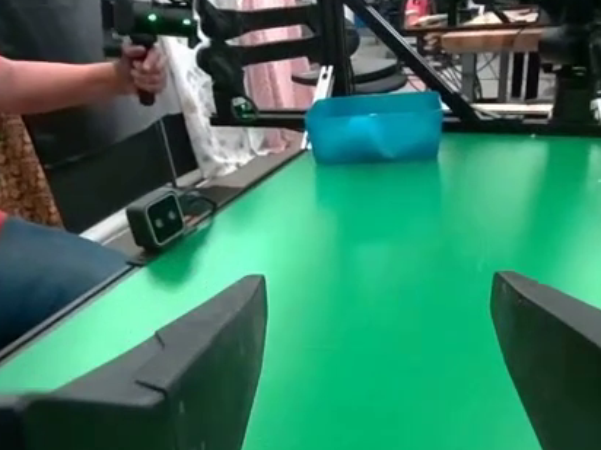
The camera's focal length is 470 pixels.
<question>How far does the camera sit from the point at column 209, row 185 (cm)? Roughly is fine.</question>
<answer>approx. 311 centimeters</answer>
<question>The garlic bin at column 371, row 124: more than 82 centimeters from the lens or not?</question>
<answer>no</answer>
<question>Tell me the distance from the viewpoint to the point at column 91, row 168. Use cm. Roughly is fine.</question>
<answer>approx. 254 centimeters</answer>
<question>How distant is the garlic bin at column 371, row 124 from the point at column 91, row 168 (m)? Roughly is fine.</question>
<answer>approx. 2.25 meters</answer>
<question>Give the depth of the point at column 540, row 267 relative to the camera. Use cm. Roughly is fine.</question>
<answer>approx. 38 centimeters</answer>
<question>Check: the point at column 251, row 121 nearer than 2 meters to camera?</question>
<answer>yes</answer>
